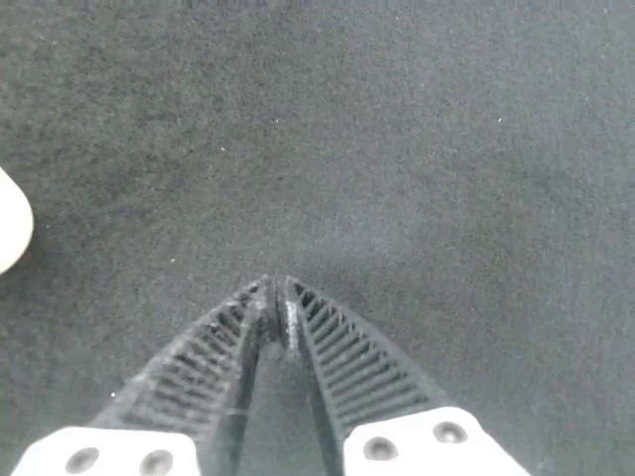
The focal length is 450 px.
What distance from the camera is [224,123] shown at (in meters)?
0.165

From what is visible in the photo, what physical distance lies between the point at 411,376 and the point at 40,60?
159 mm

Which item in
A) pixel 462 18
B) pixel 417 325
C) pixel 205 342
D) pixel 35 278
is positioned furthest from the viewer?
pixel 462 18

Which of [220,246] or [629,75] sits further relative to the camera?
[629,75]

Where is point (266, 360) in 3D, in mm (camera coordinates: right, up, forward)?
(-15, -43, 151)

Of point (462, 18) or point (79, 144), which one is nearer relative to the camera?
point (79, 144)

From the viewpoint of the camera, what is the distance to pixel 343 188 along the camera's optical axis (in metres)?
0.169

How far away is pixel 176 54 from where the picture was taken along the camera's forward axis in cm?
16.7

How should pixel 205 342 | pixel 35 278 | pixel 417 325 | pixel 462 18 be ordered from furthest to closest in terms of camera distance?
pixel 462 18 → pixel 417 325 → pixel 35 278 → pixel 205 342

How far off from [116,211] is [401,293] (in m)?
0.104

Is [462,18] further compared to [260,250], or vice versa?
[462,18]

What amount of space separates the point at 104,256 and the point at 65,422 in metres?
0.052

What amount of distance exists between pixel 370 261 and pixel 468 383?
0.185 feet

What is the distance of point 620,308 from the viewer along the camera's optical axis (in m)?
0.183

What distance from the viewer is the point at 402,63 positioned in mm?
185

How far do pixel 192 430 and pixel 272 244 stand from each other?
0.292ft

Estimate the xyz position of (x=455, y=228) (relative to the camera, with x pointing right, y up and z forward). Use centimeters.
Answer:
(5.6, 0.1, 17.5)

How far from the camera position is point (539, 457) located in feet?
0.538

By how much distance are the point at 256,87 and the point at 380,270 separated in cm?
8.3

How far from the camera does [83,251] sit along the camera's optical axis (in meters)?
0.147

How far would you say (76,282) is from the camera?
0.476 ft

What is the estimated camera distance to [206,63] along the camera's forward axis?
16.8cm

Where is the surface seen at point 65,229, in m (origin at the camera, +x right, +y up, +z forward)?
(-0.080, 0.000, 0.148)
